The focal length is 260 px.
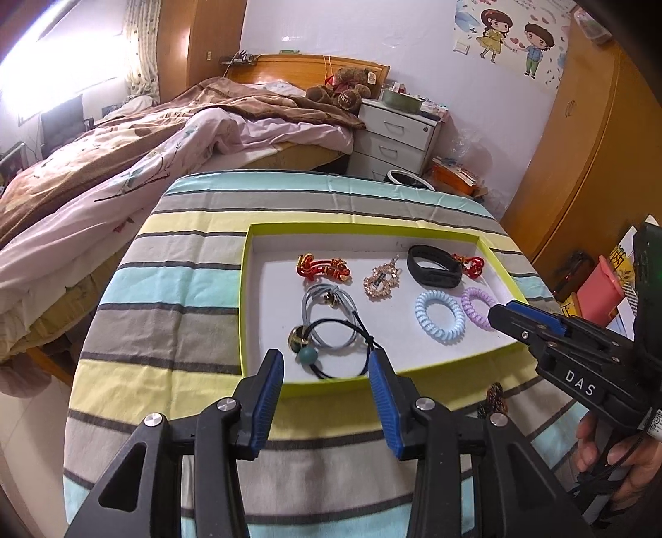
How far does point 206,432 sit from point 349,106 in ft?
4.567

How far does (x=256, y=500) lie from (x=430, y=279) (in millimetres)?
240

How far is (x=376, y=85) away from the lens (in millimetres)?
1133

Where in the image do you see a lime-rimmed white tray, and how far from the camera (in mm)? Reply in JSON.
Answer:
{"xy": [265, 232], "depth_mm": 230}

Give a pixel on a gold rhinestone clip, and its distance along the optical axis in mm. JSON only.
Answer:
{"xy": [383, 282], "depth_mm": 238}

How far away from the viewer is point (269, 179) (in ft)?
1.141

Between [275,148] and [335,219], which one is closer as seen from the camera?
[335,219]

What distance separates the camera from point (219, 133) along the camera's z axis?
0.594m

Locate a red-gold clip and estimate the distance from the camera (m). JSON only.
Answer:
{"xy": [323, 269], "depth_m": 0.231}

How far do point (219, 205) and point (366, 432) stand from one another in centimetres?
29.6

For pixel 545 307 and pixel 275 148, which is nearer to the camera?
pixel 545 307

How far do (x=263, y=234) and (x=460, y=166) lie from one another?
1591mm

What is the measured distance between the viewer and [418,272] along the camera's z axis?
0.244 metres

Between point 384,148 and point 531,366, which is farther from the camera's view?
point 384,148

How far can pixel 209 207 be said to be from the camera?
28.7cm

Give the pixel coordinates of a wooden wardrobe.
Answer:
(579, 145)

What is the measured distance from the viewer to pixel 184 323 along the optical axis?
17.5cm

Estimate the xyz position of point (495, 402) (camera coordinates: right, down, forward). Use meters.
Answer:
(0.130, 0.087, 0.153)

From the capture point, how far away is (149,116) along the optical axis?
1009 millimetres

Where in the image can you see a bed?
(104, 166)

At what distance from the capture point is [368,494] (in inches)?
4.72

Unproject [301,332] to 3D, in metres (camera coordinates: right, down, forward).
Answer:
(-0.019, 0.030, 0.175)
